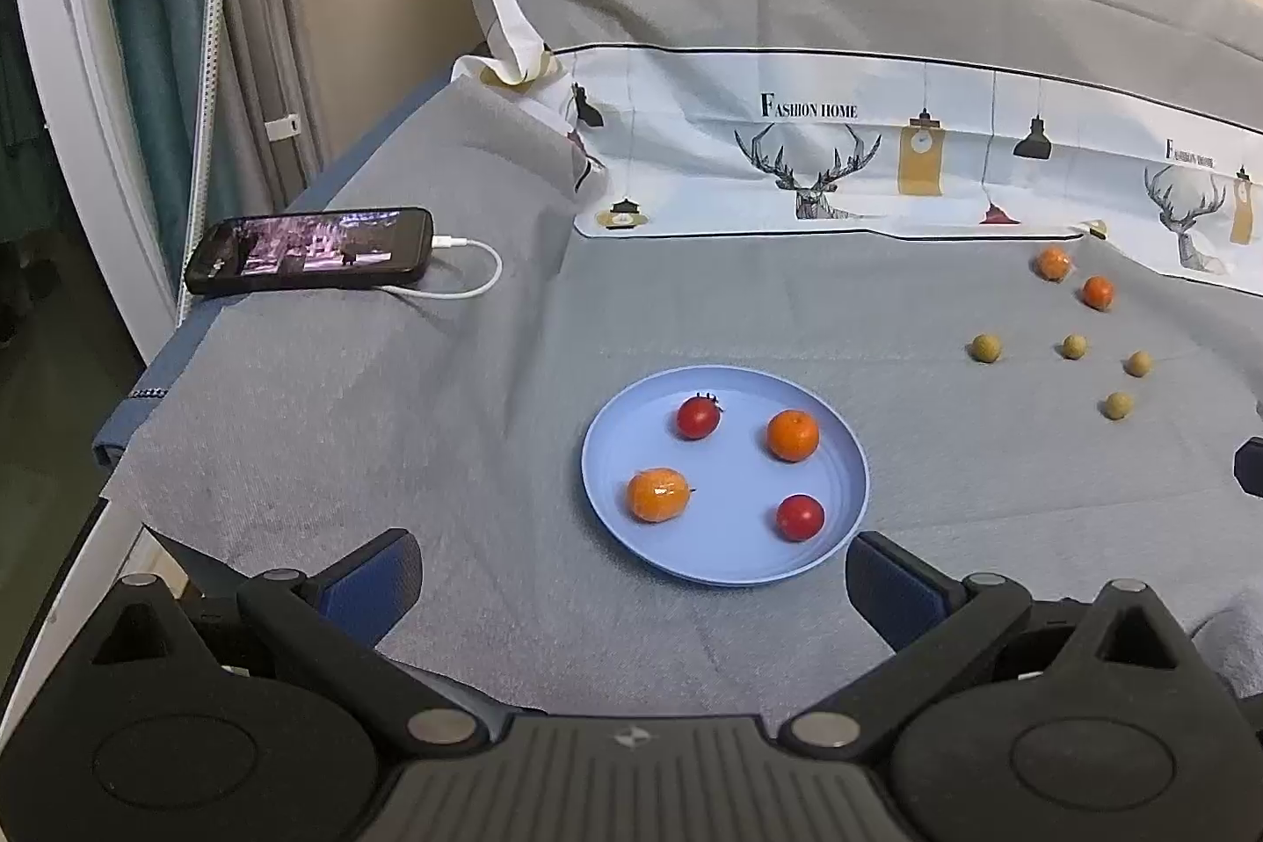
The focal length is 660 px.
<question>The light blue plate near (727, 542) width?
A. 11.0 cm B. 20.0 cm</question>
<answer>B</answer>
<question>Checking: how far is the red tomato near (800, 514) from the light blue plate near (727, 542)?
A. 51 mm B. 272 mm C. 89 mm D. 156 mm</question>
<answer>A</answer>
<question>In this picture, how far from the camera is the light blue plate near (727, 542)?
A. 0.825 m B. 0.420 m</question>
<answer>B</answer>
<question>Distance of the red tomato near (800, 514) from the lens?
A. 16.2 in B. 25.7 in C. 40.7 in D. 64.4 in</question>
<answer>A</answer>
